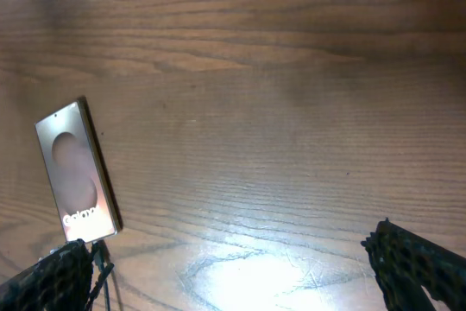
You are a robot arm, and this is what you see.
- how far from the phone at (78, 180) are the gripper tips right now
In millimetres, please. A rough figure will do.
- 282 millimeters in a straight line.
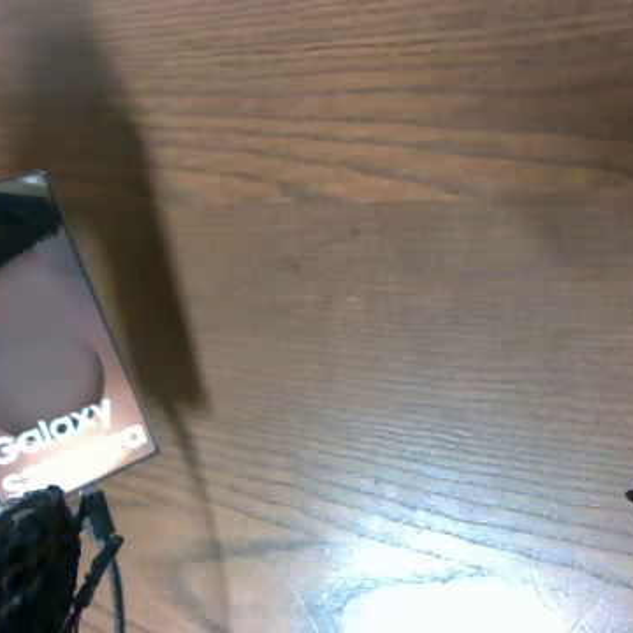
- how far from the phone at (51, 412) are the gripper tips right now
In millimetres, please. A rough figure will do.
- 232 millimeters in a straight line.
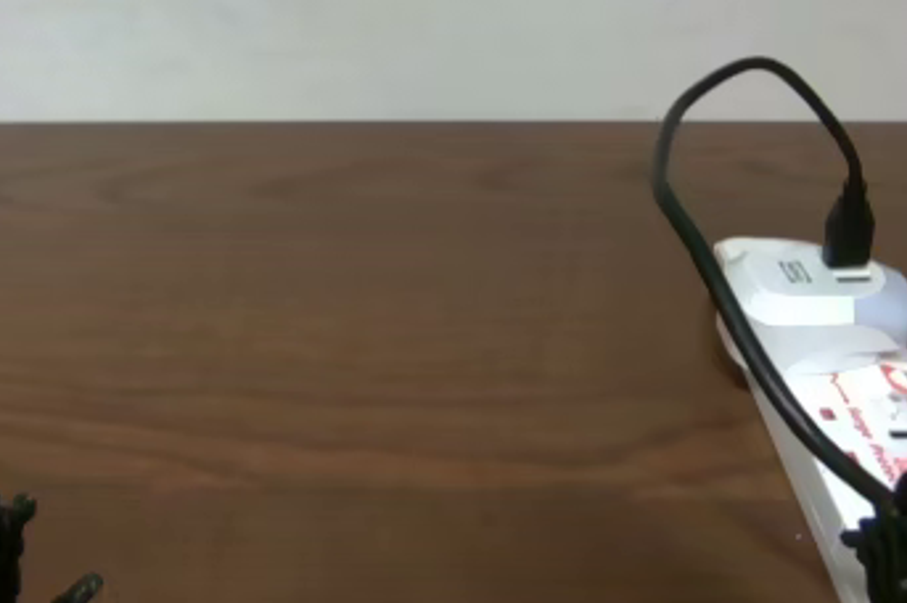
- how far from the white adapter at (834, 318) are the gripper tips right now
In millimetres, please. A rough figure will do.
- 283 millimeters in a straight line.
